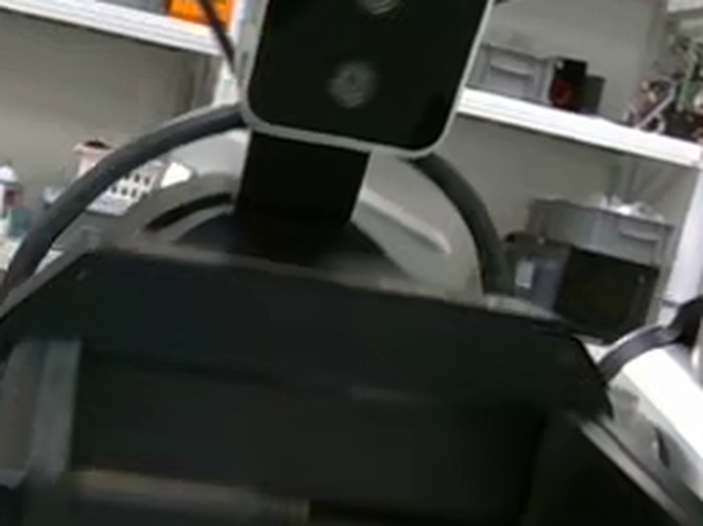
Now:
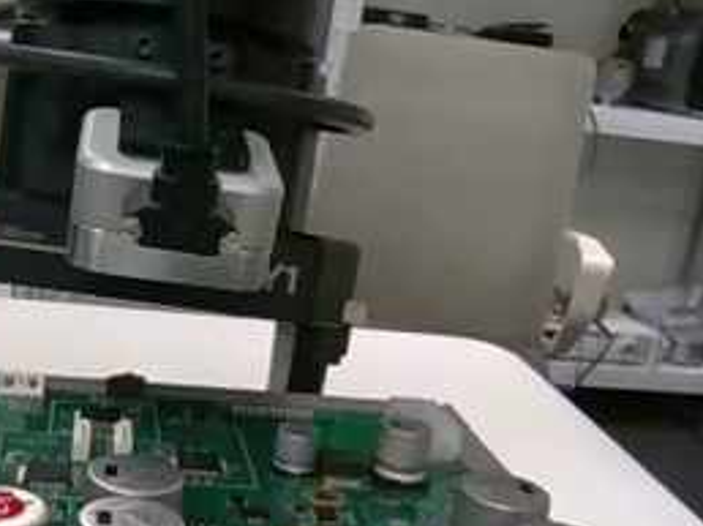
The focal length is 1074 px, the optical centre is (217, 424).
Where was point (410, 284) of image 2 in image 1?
hidden
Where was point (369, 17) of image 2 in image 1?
hidden
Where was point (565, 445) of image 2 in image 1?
out of view
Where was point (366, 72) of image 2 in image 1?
hidden
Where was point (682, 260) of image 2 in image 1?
hidden
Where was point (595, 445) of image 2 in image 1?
out of view
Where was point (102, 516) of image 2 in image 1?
out of view
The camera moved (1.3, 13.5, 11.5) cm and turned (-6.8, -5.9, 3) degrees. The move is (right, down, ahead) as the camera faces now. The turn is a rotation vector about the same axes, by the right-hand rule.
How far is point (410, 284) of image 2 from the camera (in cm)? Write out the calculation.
Match in image 1: hidden, so can't triangulate
Depth by eye ≈ 181.3 cm
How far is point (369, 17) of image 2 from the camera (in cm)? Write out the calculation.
Match in image 1: hidden, so can't triangulate
Depth by eye ≈ 267.1 cm
